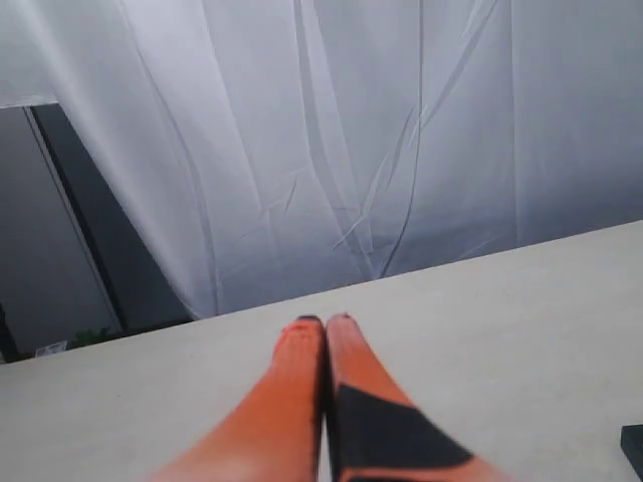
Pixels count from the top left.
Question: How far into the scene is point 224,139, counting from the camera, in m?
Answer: 0.73 m.

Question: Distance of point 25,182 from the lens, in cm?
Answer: It's roughly 99 cm from the lens.

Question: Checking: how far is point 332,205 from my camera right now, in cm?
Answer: Its depth is about 80 cm.

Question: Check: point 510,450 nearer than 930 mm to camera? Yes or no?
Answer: Yes

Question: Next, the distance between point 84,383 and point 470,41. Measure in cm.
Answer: Straight line: 70 cm.

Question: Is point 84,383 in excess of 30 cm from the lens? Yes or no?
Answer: Yes

